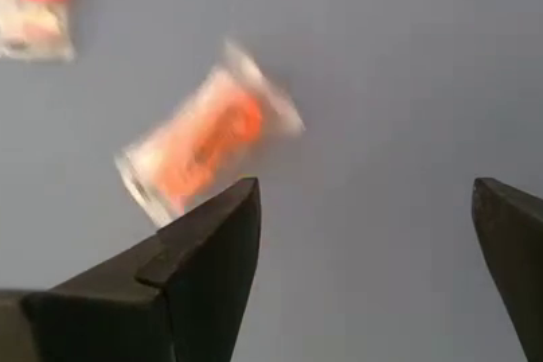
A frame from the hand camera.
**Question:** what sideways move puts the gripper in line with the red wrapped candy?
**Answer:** 1.9 inches left.

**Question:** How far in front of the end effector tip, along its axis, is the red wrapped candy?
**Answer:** Approximately 1.3 inches.

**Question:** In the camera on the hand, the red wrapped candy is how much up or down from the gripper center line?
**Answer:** 0.2 inches up.

